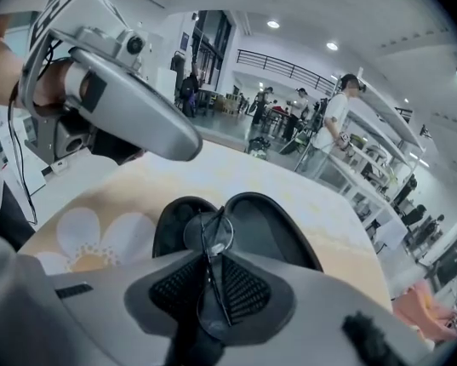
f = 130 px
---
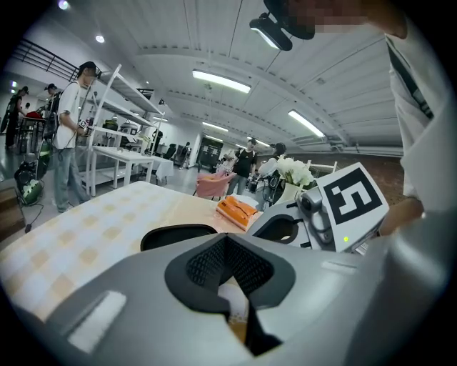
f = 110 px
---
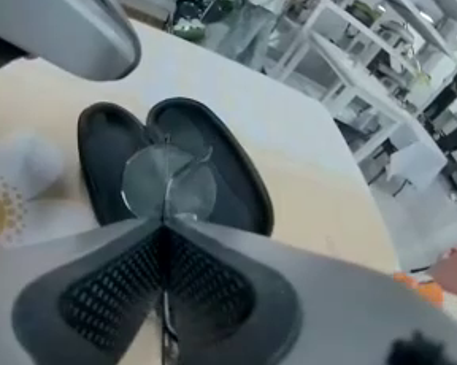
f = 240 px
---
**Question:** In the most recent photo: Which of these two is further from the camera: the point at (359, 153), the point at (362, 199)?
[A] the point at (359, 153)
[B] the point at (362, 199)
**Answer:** [A] the point at (359, 153)

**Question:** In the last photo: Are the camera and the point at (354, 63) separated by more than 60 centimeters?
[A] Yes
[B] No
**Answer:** [A] Yes

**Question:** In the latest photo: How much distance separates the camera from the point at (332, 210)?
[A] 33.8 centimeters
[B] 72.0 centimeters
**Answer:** [A] 33.8 centimeters

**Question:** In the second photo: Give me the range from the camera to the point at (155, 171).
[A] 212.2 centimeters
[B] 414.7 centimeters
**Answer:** [A] 212.2 centimeters

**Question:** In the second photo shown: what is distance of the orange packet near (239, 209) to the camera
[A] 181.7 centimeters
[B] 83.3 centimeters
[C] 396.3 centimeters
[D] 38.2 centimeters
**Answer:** [D] 38.2 centimeters

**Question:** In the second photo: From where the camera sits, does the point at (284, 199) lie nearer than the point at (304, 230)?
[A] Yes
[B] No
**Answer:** [B] No

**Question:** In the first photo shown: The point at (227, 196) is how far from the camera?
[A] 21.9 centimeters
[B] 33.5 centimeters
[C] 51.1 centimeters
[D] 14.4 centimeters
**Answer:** [A] 21.9 centimeters

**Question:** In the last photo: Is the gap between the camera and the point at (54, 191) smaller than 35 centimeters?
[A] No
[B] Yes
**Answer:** [B] Yes

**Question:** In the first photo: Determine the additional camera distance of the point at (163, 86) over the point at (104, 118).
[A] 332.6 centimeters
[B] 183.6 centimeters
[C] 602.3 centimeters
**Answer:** [B] 183.6 centimeters

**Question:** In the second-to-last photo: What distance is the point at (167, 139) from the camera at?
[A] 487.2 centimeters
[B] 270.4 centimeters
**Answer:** [A] 487.2 centimeters

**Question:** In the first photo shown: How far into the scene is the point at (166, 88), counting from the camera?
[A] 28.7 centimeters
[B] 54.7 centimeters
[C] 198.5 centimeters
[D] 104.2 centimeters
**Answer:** [C] 198.5 centimeters

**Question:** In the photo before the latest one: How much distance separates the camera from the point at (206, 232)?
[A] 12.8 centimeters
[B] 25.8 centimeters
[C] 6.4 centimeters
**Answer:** [B] 25.8 centimeters

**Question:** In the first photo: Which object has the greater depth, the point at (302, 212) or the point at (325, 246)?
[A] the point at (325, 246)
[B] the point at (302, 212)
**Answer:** [B] the point at (302, 212)

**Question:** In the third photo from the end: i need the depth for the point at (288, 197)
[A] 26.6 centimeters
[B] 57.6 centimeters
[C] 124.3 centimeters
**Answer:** [A] 26.6 centimeters

